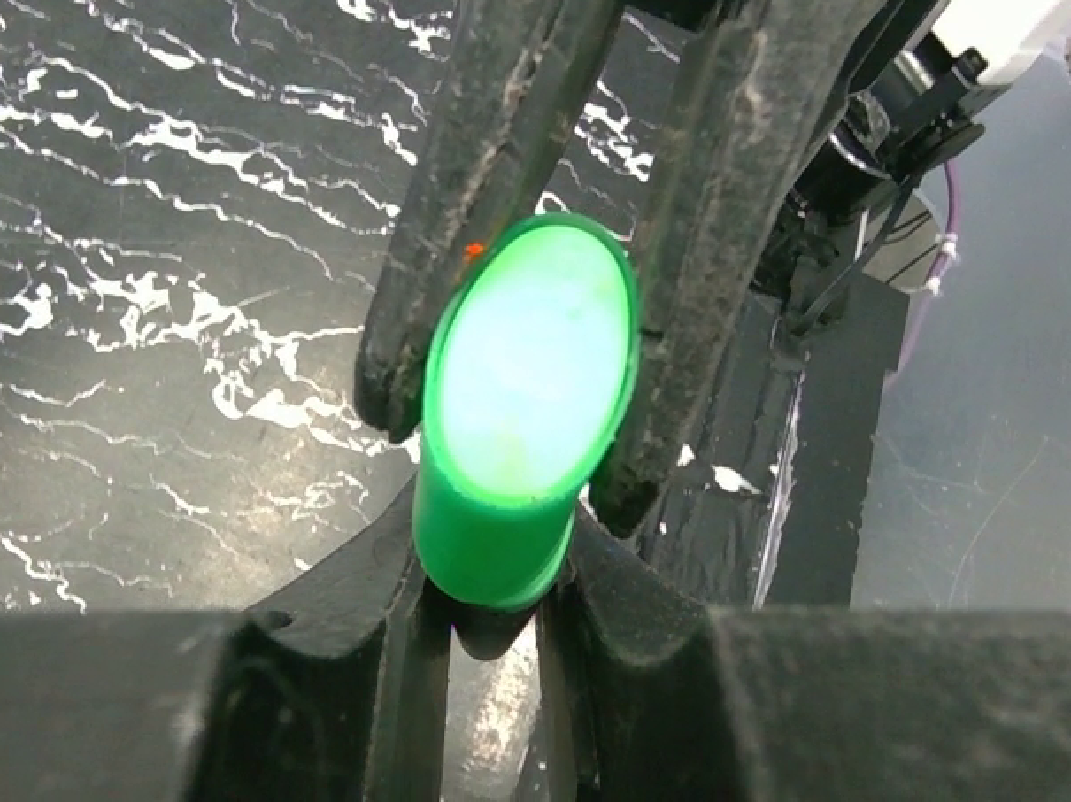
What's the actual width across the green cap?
0.6 inches

